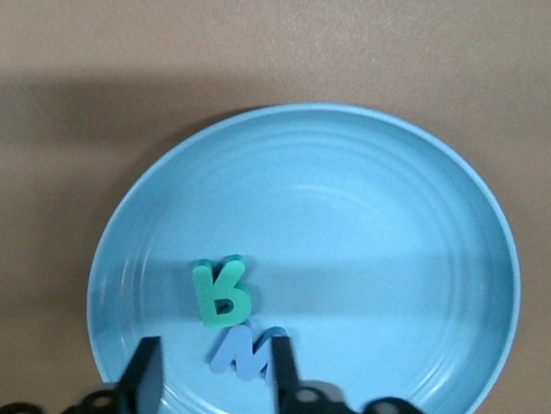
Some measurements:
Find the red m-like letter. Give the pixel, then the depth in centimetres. I can't tell, because I don't see any red m-like letter.
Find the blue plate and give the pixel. (393, 216)
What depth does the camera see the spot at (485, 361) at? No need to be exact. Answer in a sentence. The spot at (485, 361) is at a depth of 22 centimetres.
